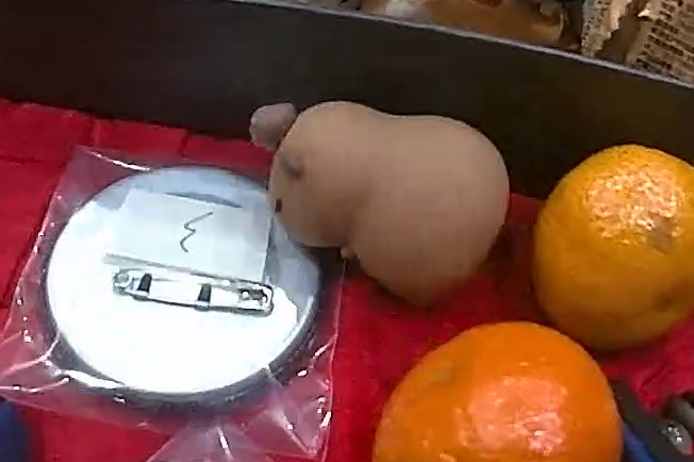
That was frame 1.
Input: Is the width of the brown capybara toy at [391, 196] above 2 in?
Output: no
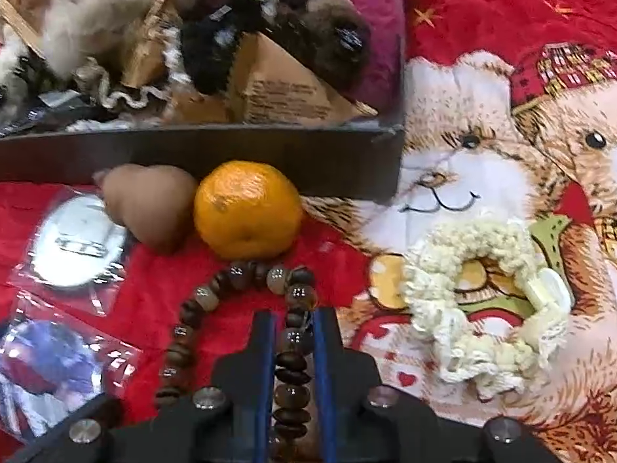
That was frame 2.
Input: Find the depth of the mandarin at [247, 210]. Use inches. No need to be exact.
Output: 5
